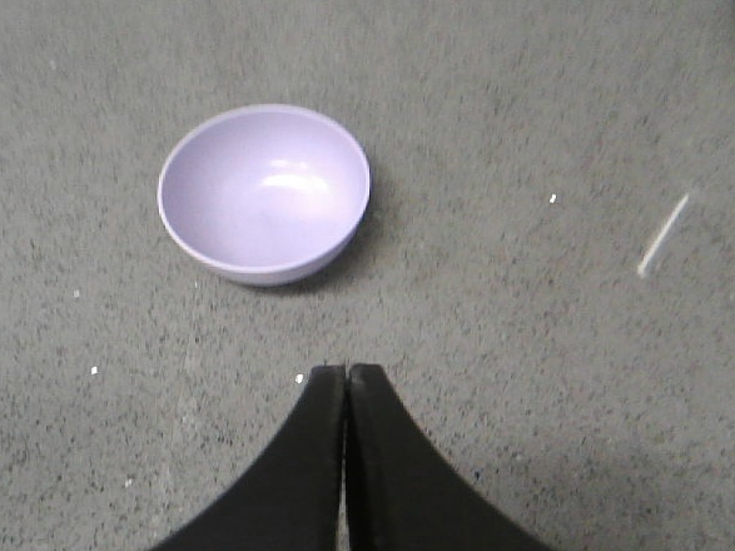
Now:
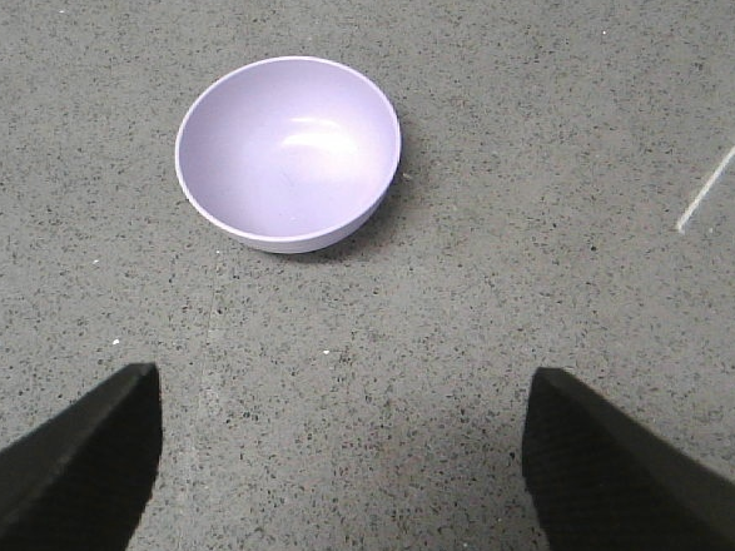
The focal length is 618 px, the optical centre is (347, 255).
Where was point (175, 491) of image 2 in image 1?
[150, 514]
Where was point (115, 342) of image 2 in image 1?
[94, 370]
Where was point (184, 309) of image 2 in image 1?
[162, 339]
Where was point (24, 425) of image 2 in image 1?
[1, 450]
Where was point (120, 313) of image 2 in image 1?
[99, 343]
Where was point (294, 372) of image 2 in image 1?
[268, 398]
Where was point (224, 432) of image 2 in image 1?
[199, 456]
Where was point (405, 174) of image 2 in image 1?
[375, 214]
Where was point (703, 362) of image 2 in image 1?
[653, 386]
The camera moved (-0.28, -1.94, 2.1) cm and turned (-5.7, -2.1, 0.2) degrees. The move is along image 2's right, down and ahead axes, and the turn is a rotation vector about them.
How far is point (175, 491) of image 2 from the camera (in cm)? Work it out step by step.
Match in image 1: (150, 514)
Lens distortion: small
With the camera's turn undone = (150, 514) rotated by (5.7, 2.1, -0.2) degrees = (182, 443)
Disparity in y = 443 - 491 = -48 px
Pixels from centre = 443 - 255 = 188 px
Depth = (focal length * move down - pixels from centre * move ahead) / disparity = (618 * (-1.94) - 188 * 2.1) / (-48) = (-1198.92 - 394.8) / (-48) = -1593.72 / (-48) = 33.2 cm
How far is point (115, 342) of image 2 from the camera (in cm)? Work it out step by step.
Match in image 1: (94, 370)
Lens distortion: small
With the camera's turn undone = (94, 370) rotated by (5.7, 2.1, -0.2) degrees = (124, 307)
Disparity in y = 307 - 342 = -35 px
Pixels from centre = 307 - 255 = 52 px
Depth = (focal length * move down - pixels from centre * move ahead) / disparity = (618 * (-1.94) - 52 * 2.1) / (-35) = (-1198.92 - 109.2) / (-35) = -1308.12 / (-35) = 37.4 cm
